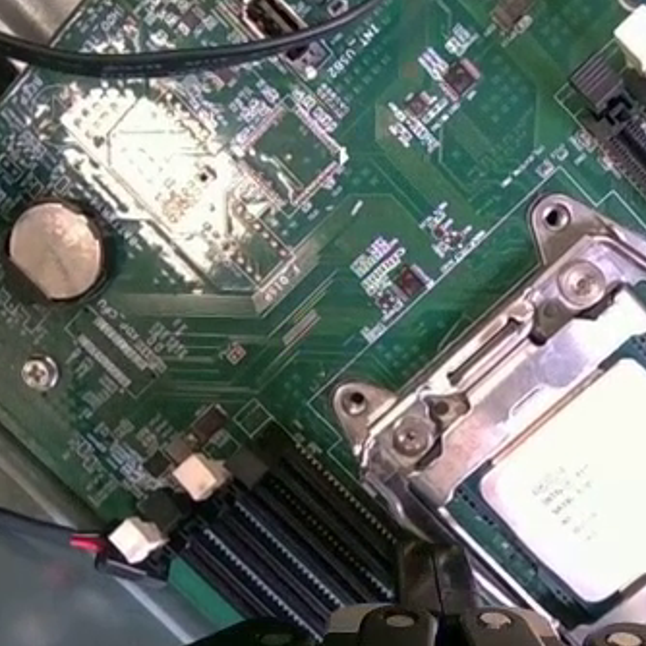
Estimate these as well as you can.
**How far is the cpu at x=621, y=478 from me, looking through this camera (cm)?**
15.4 cm

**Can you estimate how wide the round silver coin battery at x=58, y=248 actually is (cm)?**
2.1 cm

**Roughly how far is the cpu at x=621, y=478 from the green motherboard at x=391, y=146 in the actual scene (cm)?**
8.1 cm

